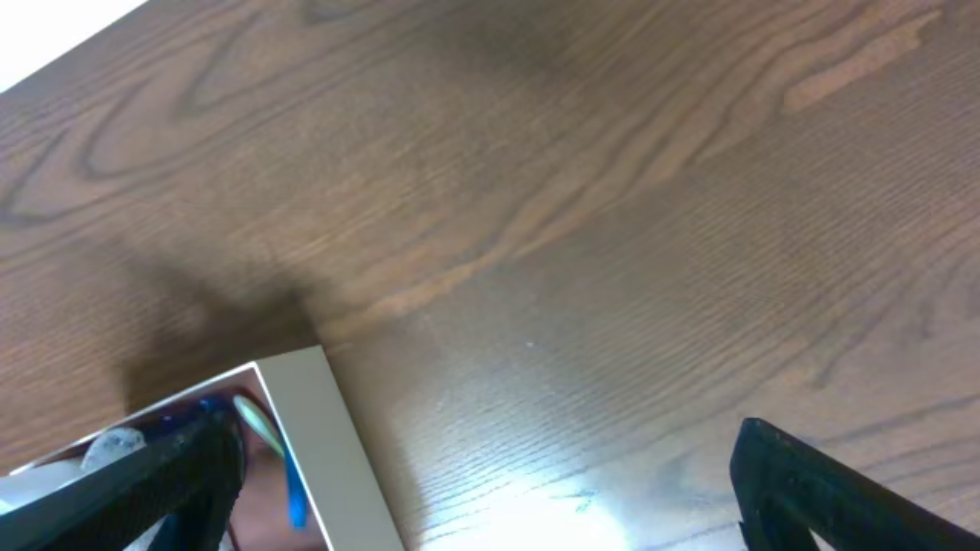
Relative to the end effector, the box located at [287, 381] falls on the left.
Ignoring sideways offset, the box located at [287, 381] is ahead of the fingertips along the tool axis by 20 cm.
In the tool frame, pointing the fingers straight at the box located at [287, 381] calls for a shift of 13 cm to the left and 13 cm down.
